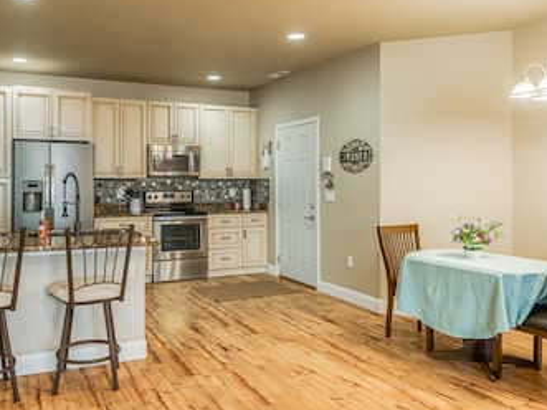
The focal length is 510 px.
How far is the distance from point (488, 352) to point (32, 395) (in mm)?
3095

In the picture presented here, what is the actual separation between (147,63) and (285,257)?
3.09 m

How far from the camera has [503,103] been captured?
4.88 metres

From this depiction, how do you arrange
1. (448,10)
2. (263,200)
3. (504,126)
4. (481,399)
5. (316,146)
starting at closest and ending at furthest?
1. (481,399)
2. (448,10)
3. (504,126)
4. (316,146)
5. (263,200)

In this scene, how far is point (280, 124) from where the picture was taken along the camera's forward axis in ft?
22.4

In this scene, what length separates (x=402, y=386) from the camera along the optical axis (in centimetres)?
351

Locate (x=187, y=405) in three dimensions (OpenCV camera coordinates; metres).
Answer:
(-0.52, 1.18, 3.08)

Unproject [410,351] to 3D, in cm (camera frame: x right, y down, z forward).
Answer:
(104, 112, 418)

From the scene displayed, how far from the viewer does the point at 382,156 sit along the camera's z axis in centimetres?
503

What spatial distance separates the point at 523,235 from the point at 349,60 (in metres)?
2.38

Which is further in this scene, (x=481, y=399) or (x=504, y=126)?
(x=504, y=126)

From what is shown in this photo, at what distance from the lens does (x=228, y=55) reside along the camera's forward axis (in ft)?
17.7

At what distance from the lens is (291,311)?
5234 millimetres

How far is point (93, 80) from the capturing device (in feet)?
21.5

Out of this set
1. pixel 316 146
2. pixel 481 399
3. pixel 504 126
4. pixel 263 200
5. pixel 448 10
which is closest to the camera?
pixel 481 399

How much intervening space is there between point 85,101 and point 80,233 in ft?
9.96

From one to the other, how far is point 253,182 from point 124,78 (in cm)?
243

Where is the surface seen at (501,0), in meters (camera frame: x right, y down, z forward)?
(1.72, -1.57, 3.92)

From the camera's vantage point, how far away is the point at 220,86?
24.0ft

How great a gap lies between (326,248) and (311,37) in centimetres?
244

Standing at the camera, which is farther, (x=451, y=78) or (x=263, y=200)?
(x=263, y=200)

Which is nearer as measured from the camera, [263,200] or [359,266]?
[359,266]

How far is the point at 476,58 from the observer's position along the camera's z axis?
16.0 feet
